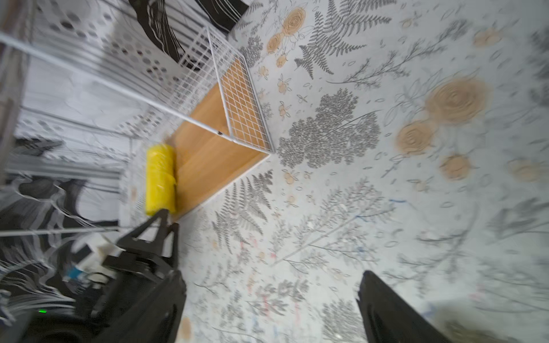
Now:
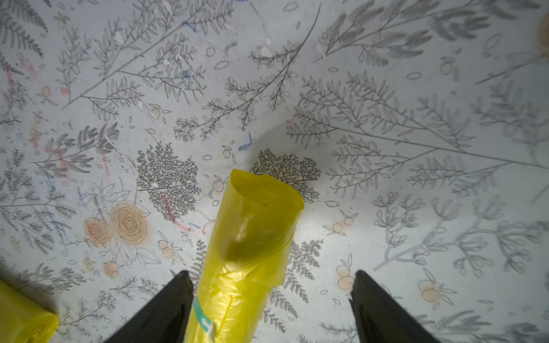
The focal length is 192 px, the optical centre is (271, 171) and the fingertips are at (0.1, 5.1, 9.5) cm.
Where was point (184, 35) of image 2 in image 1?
[357, 224]
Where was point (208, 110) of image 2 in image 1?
[383, 277]
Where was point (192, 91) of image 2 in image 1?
[367, 261]
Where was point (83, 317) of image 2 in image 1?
out of view
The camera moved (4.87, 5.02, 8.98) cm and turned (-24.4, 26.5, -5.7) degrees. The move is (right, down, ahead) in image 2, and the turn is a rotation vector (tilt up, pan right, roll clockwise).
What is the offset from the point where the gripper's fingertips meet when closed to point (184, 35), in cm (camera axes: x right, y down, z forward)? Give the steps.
Match in image 1: (357, 224)
Lens distortion: small, but non-square pixels can throw off triangulation
Estimated depth ≈ 13.4 cm
Right of the camera ≈ -6.1 cm
Down from the camera ≈ -8.9 cm
From the fingertips = (right, down, depth) − fingertips = (-6.1, -8.9, 13.4) − (0.1, 5.1, 9.5) = (-6.2, -14.0, 3.9) cm
Between the fingers? no
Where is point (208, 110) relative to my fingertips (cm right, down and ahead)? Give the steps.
Match in image 1: (383, 277)
Lens distortion: small, but non-square pixels can throw off triangulation
Estimated depth ≈ 14.2 cm
Right of the camera ≈ -4.7 cm
Down from the camera ≈ -4.2 cm
From the fingertips = (right, down, depth) − fingertips = (-4.7, -4.2, 14.2) − (0.1, 5.1, 9.5) = (-4.8, -9.3, 4.7) cm
Between the fingers? no
